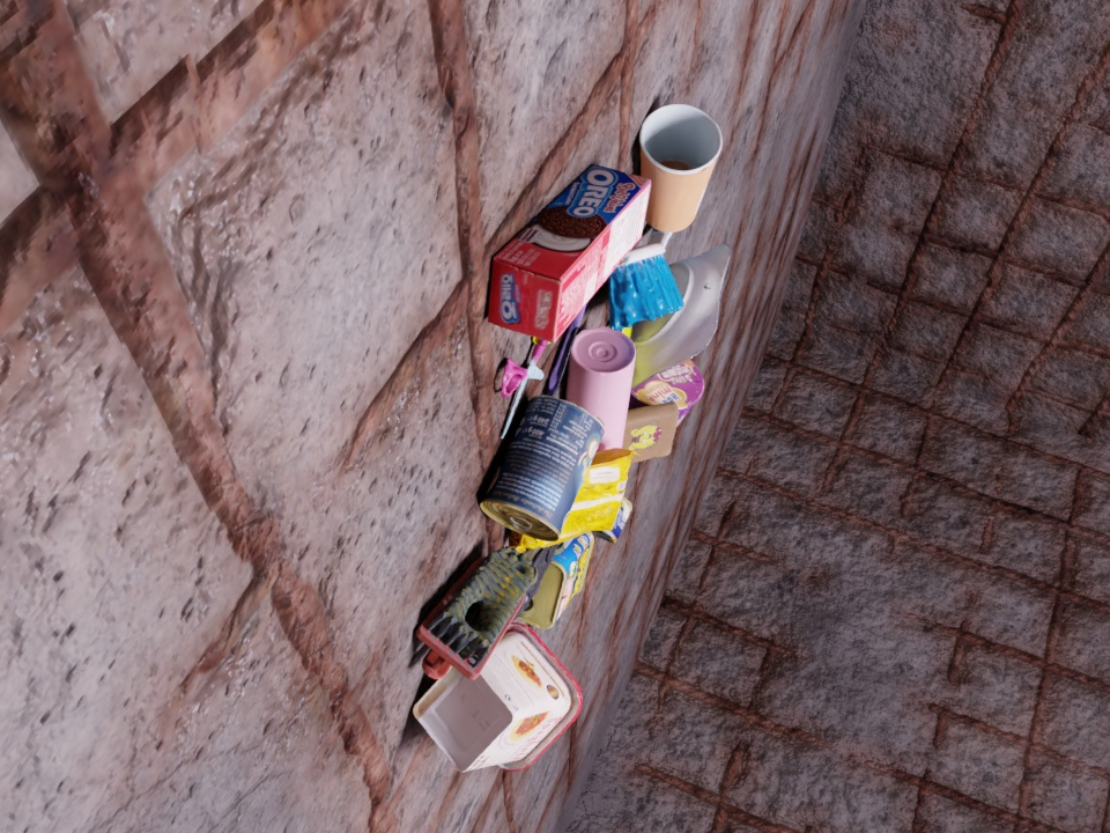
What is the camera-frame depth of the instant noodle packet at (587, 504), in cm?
106.3
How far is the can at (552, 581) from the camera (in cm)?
121.3
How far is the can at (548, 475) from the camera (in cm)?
94.0
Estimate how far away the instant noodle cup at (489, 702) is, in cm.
97.9
